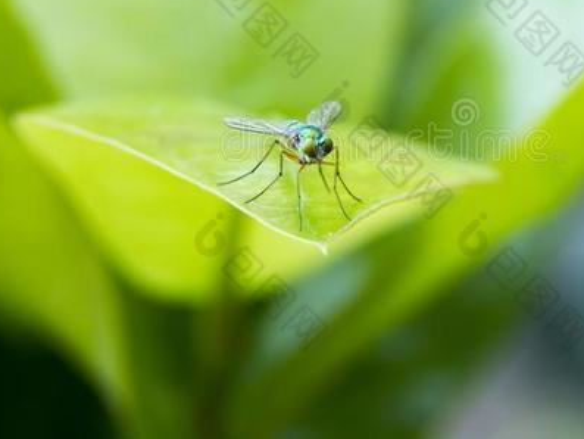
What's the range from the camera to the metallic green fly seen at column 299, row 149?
About 12 centimetres from the camera.
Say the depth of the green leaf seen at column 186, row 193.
11 centimetres from the camera.
